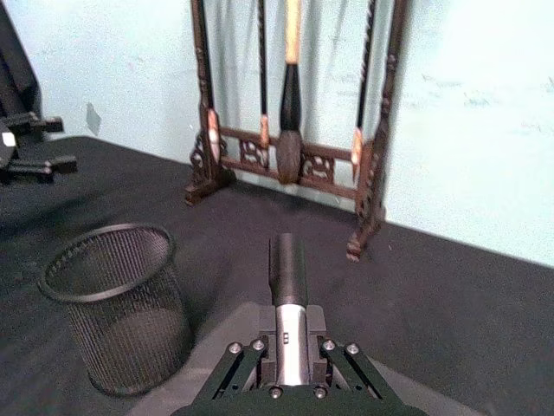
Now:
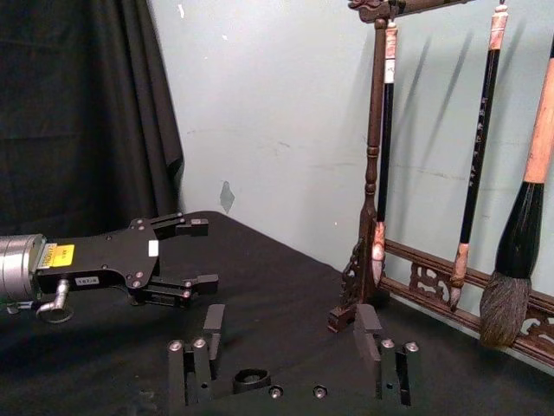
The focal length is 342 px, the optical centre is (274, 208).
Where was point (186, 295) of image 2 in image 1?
[47, 171]
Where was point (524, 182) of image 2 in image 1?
[287, 64]
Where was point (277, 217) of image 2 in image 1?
[143, 130]
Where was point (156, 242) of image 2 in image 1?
[11, 135]
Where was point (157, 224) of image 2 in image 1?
[10, 122]
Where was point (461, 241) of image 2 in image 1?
[262, 114]
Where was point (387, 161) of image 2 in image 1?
[209, 59]
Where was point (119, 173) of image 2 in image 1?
out of view
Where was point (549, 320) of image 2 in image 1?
[316, 160]
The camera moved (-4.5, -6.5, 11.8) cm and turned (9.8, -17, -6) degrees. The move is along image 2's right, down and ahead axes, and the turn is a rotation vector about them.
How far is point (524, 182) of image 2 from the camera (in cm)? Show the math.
In image 1: (287, 64)
Lens distortion: small
Corrected for the turn = (287, 64) rotated by (-9.8, 17, 6) degrees = (402, 130)
Parallax in x = 402 − 524 = -122 px
Pixels from centre = 402 − 274 = 128 px
Depth = (focal length × move right − pixels from centre × move ahead) / parallax = (342 × (-4.5) − 128 × 11.8) / (-122) = (-1539 − 1510.4) / (-122) = -3049.4 / (-122) = 25.0 cm
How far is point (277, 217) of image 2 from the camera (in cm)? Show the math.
In image 1: (143, 130)
Lens distortion: small
Corrected for the turn = (143, 130) rotated by (-9.8, 17, 6) degrees = (257, 186)
Parallax in y = 186 − 217 = -31 px
Pixels from centre = 186 − 208 = -22 px
Depth = (focal length × move down − pixels from centre × move ahead) / parallax = (342 × (-6.5) − (-22) × 11.8) / (-31) = (-2223 − (-259.6)) / (-31) = -1963.4 / (-31) = 63.3 cm
